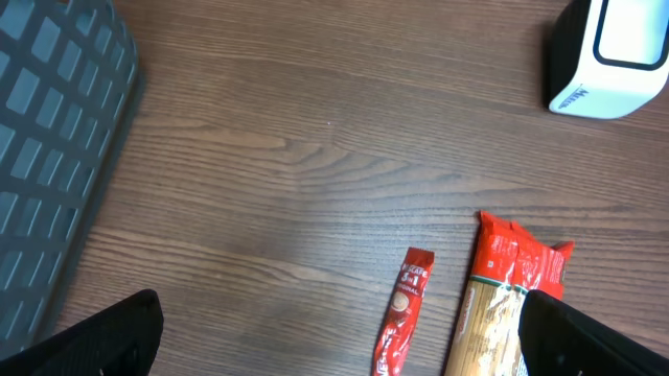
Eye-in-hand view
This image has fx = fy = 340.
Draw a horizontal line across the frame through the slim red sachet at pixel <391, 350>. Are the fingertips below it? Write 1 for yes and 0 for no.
0
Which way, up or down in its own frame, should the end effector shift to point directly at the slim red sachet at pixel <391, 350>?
down
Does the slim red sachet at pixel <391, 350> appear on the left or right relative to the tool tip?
right
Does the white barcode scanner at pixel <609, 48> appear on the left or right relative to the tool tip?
right
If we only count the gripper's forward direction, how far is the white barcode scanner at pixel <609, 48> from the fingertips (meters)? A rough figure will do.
0.28
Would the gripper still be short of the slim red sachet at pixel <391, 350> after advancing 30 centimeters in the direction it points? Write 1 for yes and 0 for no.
0
